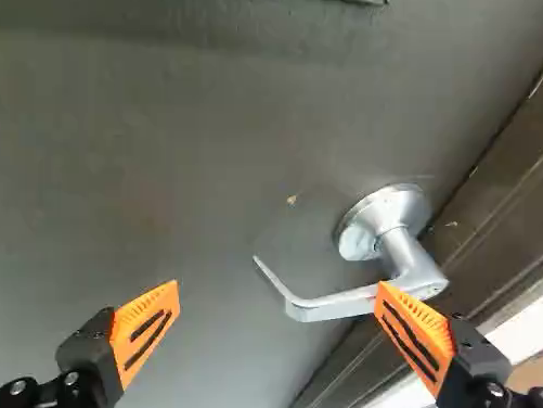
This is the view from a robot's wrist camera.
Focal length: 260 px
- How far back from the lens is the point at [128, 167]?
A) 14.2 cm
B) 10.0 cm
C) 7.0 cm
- A
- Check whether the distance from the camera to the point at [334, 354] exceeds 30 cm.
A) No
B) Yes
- B
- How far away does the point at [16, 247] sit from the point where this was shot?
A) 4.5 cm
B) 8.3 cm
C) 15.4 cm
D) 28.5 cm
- C
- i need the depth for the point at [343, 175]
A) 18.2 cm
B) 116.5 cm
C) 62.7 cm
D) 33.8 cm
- A
